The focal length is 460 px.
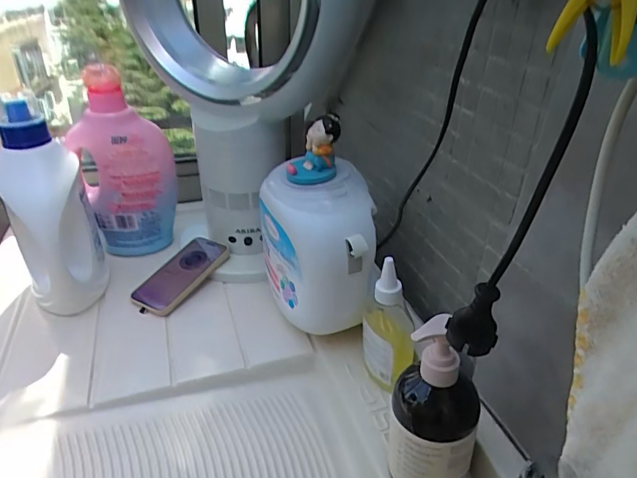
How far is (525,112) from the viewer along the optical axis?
431 millimetres

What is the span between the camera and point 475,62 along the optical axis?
1.654ft

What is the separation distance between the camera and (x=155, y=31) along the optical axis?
56.9 centimetres

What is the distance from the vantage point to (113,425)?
1.697 feet

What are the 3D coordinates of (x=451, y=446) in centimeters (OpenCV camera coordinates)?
(11.4, 17.6, 39.6)

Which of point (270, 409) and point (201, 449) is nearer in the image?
point (201, 449)

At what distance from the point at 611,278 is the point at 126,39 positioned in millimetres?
2759

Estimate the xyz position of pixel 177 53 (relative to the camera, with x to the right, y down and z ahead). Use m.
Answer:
(-0.169, -0.223, 0.558)

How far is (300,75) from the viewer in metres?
0.695

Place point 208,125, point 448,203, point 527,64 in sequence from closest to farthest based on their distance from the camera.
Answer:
point 527,64 < point 448,203 < point 208,125

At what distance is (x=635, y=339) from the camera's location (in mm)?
232

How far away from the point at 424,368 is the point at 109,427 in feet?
1.173

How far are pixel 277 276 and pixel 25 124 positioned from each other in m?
0.351

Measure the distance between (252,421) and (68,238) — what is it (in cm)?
32.7

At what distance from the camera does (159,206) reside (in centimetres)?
72.1

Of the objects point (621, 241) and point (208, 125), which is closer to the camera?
point (621, 241)

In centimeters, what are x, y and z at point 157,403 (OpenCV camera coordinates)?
(-19.1, 19.5, 55.2)

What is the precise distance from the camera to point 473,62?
0.505 meters

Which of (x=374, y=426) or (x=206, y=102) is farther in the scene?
(x=206, y=102)

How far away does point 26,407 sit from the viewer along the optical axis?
0.528m

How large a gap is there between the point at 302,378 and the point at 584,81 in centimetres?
47.3

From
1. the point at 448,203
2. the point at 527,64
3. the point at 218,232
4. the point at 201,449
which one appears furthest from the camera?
the point at 218,232

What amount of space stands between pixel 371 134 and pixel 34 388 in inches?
21.24
